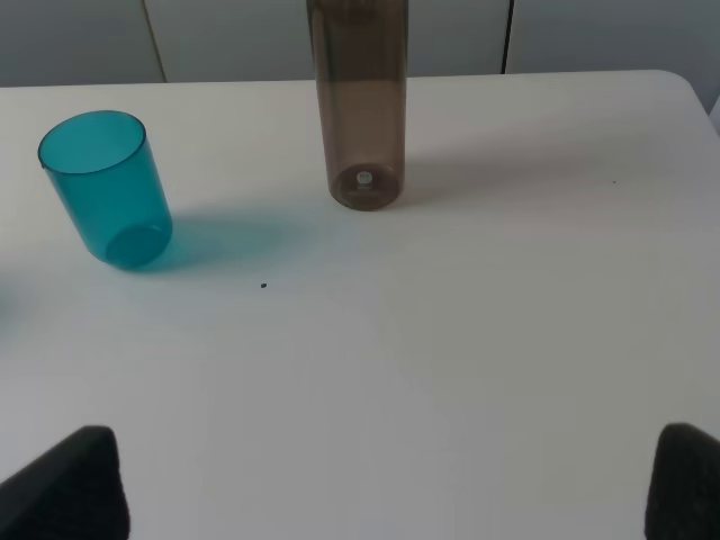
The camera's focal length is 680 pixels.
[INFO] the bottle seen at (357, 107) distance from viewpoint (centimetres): 45.0
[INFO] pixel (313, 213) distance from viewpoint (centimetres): 52.2
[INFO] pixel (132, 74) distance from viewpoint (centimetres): 81.9
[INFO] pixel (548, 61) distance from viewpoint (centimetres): 77.4
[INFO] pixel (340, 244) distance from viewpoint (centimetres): 49.9
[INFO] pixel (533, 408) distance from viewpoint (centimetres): 40.9
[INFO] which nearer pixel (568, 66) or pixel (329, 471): pixel (329, 471)
